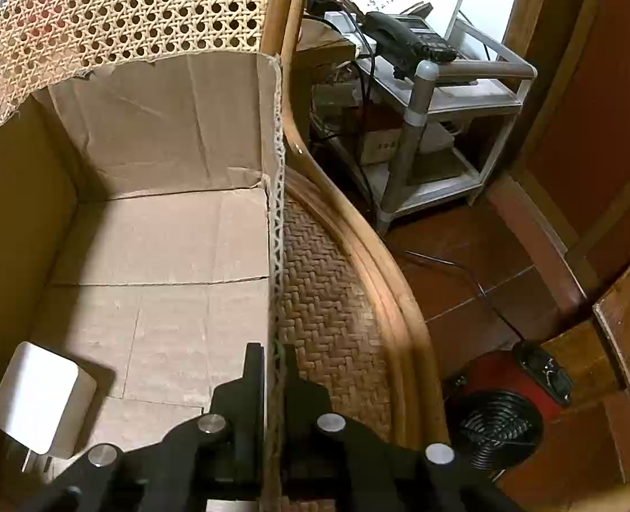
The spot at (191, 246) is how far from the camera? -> 21.1cm
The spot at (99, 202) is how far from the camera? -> 22.6cm
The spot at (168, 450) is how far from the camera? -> 6.6cm
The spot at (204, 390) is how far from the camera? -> 16.4cm
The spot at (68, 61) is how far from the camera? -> 20.9cm
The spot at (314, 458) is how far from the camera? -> 7.2cm
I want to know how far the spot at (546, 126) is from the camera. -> 75.1cm
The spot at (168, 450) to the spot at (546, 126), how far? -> 103.8cm
